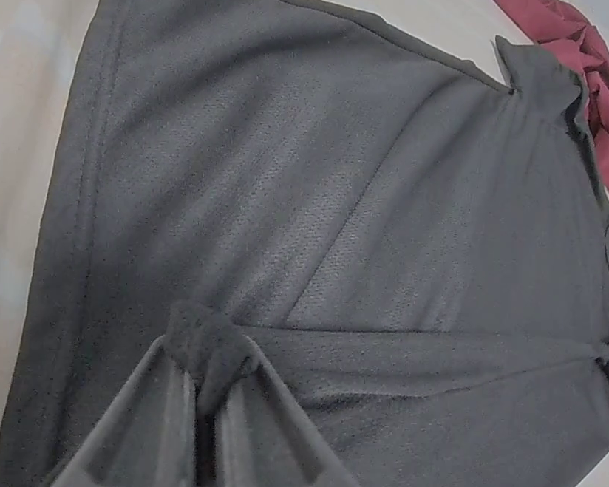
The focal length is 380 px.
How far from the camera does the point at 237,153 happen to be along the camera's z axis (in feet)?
0.45

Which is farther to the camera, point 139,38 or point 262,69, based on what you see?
point 262,69

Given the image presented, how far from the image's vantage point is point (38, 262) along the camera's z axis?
9.1 centimetres

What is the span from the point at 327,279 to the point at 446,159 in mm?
122

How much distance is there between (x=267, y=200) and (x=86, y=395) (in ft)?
0.28

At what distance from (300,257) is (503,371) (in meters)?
0.14

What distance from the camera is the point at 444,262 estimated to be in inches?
7.71

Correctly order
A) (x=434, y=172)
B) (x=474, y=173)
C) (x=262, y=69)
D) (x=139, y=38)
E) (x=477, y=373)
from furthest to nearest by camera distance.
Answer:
(x=474, y=173) > (x=434, y=172) > (x=477, y=373) > (x=262, y=69) > (x=139, y=38)

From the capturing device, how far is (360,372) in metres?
0.14

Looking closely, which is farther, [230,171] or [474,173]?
[474,173]

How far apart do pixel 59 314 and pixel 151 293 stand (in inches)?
1.08

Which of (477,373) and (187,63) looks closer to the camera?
(187,63)

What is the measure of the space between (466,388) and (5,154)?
208 mm

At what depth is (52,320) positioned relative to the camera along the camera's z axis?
89mm

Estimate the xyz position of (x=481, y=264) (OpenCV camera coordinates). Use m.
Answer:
(0.099, 0.015, 0.217)

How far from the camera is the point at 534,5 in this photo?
19.43 inches

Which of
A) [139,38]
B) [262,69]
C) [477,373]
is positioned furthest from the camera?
[477,373]

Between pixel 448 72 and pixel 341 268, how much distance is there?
0.661ft

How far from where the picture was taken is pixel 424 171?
20.3cm

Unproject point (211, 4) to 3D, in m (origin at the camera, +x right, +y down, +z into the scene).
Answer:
(-0.040, -0.110, 0.151)

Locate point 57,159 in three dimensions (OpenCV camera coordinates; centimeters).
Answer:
(-7.6, -2.3, 10.0)

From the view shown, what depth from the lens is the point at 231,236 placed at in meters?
0.13

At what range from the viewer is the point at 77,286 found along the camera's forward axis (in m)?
0.10
